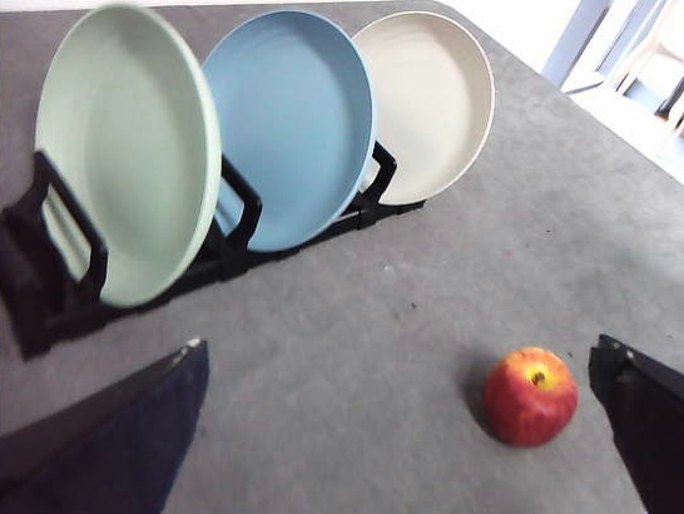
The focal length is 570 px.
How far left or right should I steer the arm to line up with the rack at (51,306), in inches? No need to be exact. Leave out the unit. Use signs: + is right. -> -9
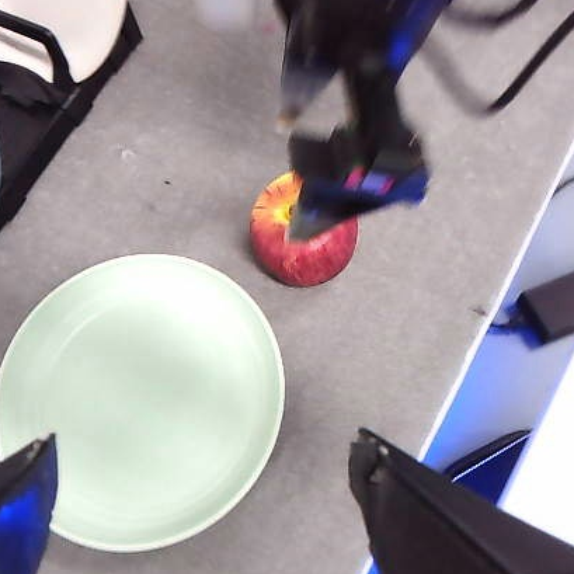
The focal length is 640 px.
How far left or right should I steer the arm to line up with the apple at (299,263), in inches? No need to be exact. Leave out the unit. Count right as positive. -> 2
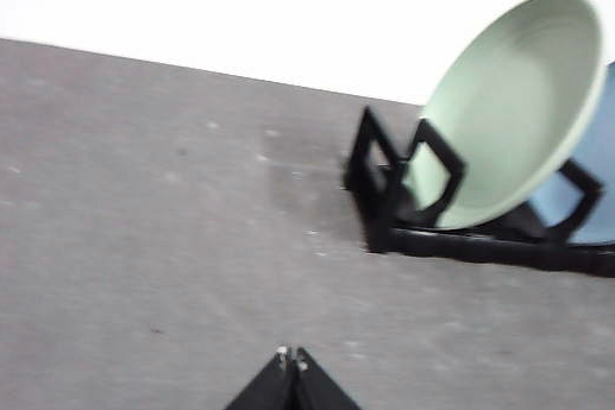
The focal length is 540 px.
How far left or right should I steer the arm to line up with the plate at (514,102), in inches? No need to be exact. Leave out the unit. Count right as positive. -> 7
